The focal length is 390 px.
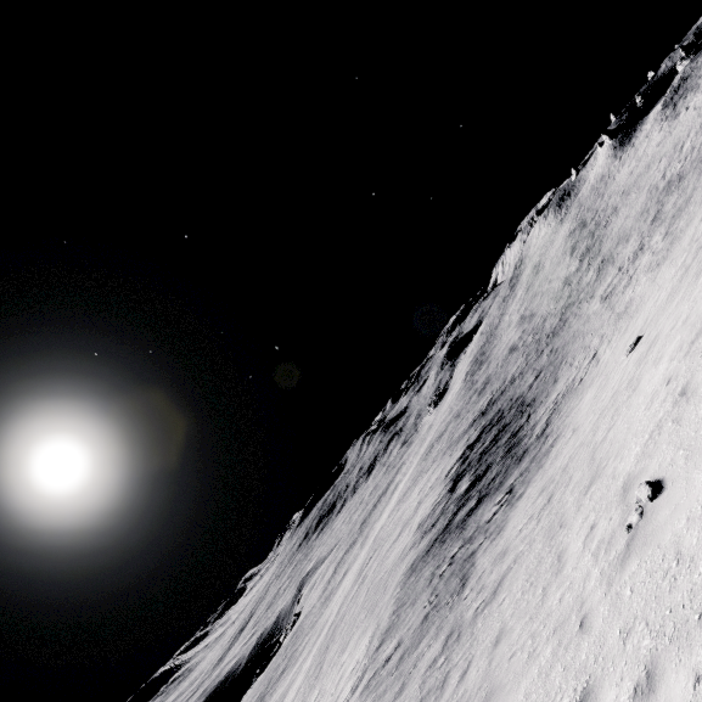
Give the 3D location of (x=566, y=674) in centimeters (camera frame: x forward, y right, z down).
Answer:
(528, 293, 439)

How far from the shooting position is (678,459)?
19.9 ft

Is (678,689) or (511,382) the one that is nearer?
(678,689)

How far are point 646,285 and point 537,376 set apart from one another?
40.6ft

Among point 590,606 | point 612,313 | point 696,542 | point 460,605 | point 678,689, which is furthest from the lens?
point 612,313

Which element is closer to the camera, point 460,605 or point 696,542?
point 696,542

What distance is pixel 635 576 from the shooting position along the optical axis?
17.1 feet

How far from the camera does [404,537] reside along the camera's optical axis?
28210 mm

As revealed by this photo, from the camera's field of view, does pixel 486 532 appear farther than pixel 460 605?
Yes

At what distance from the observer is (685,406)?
23.0ft

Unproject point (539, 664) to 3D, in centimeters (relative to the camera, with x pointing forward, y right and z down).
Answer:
(609, 296, 491)

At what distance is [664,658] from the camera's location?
382cm

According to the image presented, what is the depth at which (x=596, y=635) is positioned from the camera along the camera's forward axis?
206 inches

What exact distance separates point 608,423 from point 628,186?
54.9m

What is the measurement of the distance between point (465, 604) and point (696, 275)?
41.7 feet

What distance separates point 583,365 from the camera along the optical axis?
23.7m

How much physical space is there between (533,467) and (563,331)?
77.5 feet

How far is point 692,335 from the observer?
916cm

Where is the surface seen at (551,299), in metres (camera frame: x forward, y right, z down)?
(54.79, 28.30, -7.13)

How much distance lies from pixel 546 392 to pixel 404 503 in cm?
2048

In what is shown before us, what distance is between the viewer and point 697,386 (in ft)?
23.2

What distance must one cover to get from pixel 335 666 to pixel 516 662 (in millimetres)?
21077

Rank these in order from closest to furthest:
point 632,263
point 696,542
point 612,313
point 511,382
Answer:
point 696,542 → point 612,313 → point 632,263 → point 511,382
